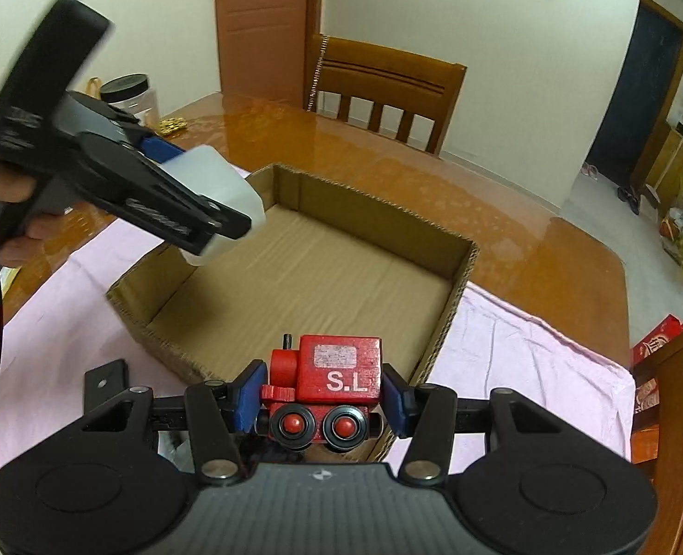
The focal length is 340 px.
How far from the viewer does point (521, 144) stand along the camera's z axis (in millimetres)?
1732

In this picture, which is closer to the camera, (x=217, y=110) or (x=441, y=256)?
(x=441, y=256)

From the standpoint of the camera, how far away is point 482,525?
39 millimetres

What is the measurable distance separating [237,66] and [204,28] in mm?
352

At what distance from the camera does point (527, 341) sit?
0.343 meters

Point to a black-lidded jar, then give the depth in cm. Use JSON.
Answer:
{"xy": [128, 94], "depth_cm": 41.9}

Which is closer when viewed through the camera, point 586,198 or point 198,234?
point 198,234

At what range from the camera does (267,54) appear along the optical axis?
64.75 inches

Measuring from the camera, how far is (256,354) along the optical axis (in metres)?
0.295

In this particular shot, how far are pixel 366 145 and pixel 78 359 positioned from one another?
1.803 feet

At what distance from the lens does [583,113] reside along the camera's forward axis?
1376 millimetres

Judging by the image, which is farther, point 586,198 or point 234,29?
point 586,198

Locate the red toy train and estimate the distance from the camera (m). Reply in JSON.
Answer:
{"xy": [329, 384], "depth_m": 0.124}

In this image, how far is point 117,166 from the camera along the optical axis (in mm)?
121

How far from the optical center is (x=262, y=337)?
0.305 meters

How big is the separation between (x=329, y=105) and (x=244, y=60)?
0.913m

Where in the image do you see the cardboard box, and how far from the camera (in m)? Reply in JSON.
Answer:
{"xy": [463, 268], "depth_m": 0.331}

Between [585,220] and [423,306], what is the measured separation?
2.291 metres

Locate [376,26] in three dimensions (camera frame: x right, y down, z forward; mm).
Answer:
(237, -1522, 1667)

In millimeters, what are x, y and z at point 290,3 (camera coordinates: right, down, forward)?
(-267, -1628, 1540)
